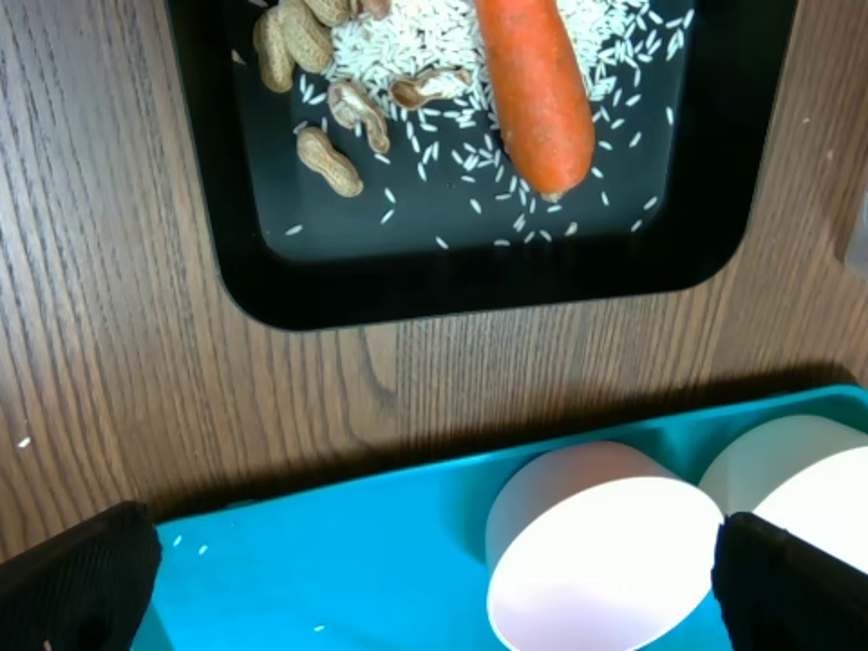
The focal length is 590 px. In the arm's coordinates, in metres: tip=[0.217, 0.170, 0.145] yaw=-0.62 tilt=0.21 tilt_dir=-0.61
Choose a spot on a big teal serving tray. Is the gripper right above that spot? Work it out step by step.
Big teal serving tray: pixel (333, 568)
Spot straight below the gripper: (354, 246)
Gap right in the picture ≈ -0.019 m
Gap up in the picture ≈ -0.171 m
Picture right, in the arm's axes = (cos(yaw), sin(yaw)) = (cos(-0.62), sin(-0.62)) = (0.814, -0.581)
Picture up, in the arm's axes = (-sin(yaw), cos(yaw)) = (0.581, 0.814)
Move = gap right · picture right + gap up · picture up = -0.019 · (0.814, -0.581) + (-0.171) · (0.581, 0.814) = (-0.115, -0.128) m
Target = tip + move = (0.217, 0.170) + (-0.115, -0.128) = (0.102, 0.042) m
Distance to move = √((-0.115)² + (-0.128)²) = 0.172 m
Lined up (within 0.02 m)? 0.172 ≥ 0.02, so no
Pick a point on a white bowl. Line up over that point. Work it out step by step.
White bowl: pixel (839, 487)
Spot straight below the gripper: (354, 246)
Gap right in the picture ≈ 0.223 m
Gap up in the picture ≈ -0.118 m
Picture right, in the arm's axes = (cos(yaw), sin(yaw)) = (cos(-0.62), sin(-0.62)) = (0.814, -0.581)
Picture up, in the arm's axes = (-sin(yaw), cos(yaw)) = (0.581, 0.814)
Move = gap right · picture right + gap up · picture up = 0.223 · (0.814, -0.581) + (-0.118) · (0.581, 0.814) = (0.113, -0.226) m
Target = tip + move = (0.217, 0.170) + (0.113, -0.226) = (0.330, -0.056) m
Distance to move = √(0.113² + (-0.226)²) = 0.253 m
Lined up to begin with (within 0.02 m)? 0.253 ≥ 0.02, so no
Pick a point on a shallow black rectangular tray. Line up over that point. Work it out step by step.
Shallow black rectangular tray: pixel (357, 273)
Spot straight below the gripper: (354, 246)
Gap right in the picture ≈ 0.001 m
Gap up in the picture ≈ -0.009 m
Picture right, in the arm's axes = (cos(yaw), sin(yaw)) = (cos(-0.62), sin(-0.62)) = (0.814, -0.581)
Picture up, in the arm's axes = (-sin(yaw), cos(yaw)) = (0.581, 0.814)
Move = gap right · picture right + gap up · picture up = 0.001 · (0.814, -0.581) + (-0.009) · (0.581, 0.814) = (-0.004, -0.008) m
Target = tip + move = (0.217, 0.170) + (-0.004, -0.008) = (0.213, 0.162) m
Distance to move = √((-0.004)² + (-0.008)²) = 0.009 m
Lined up to begin with (within 0.02 m)? 0.009 < 0.02, so yes
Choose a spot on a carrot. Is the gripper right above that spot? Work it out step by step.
Carrot: pixel (537, 84)
Spot straight below the gripper: (354, 246)
Gap right in the picture ≈ 0.059 m
Gap up in the picture ≈ 0.060 m
Picture right, in the arm's axes = (cos(yaw), sin(yaw)) = (cos(-0.62), sin(-0.62)) = (0.814, -0.581)
Picture up, in the arm's axes = (-sin(yaw), cos(yaw)) = (0.581, 0.814)
Move = gap right · picture right + gap up · picture up = 0.059 · (0.814, -0.581) + 0.060 · (0.581, 0.814) = (0.083, 0.015) m
Target = tip + move = (0.217, 0.170) + (0.083, 0.015) = (0.300, 0.185) m
Distance to move = √(0.083² + 0.015²) = 0.084 m
Lined up (within 0.02 m)? 0.084 ≥ 0.02, so no
